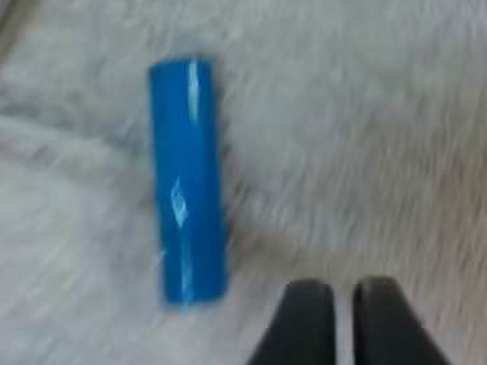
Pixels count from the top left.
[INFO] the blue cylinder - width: 0.017 m
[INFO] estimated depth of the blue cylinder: 0.227 m
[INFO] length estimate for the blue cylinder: 0.066 m
